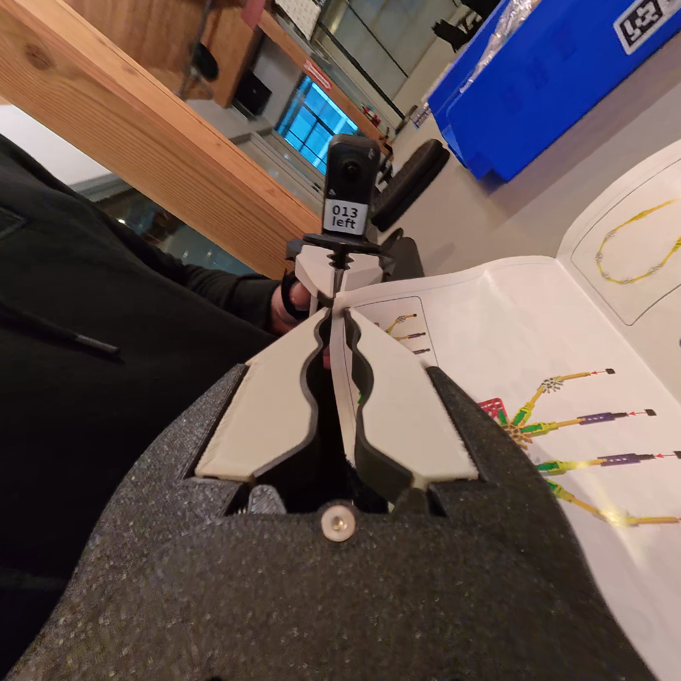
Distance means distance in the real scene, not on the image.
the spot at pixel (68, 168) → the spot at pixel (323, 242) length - 2793 mm
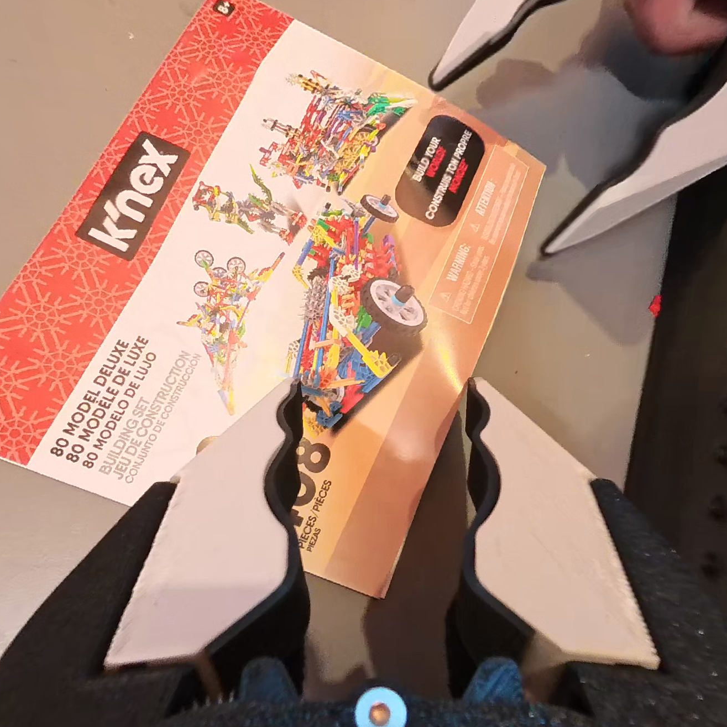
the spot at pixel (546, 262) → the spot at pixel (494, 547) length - 155 mm
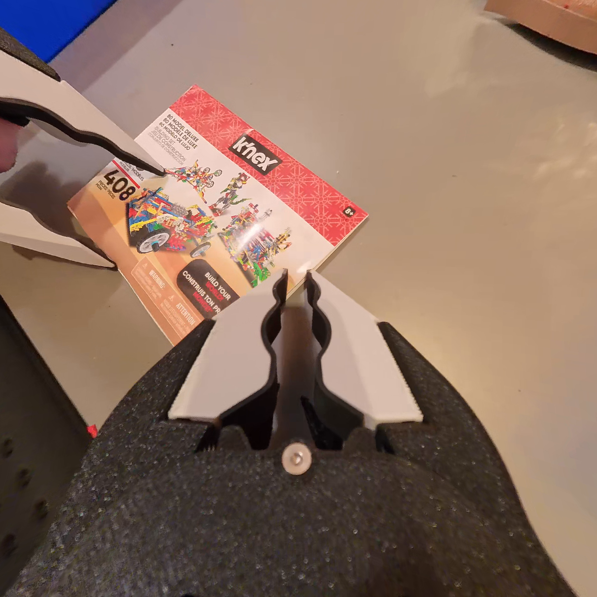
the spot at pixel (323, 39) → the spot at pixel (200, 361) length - 260 mm
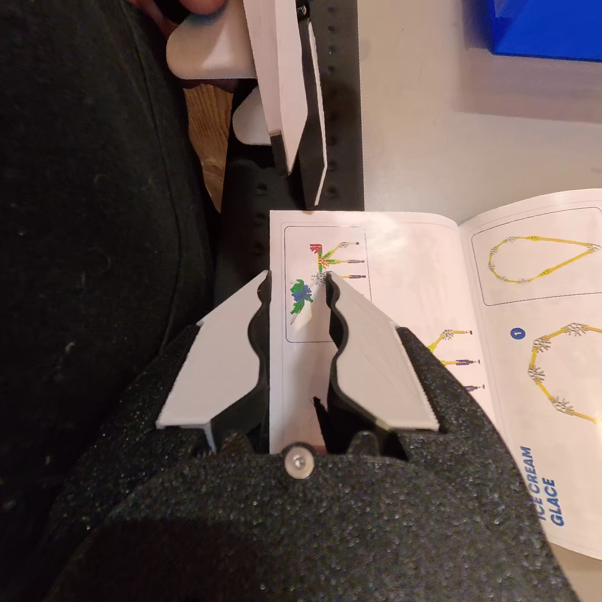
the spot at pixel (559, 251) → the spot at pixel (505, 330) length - 53 mm
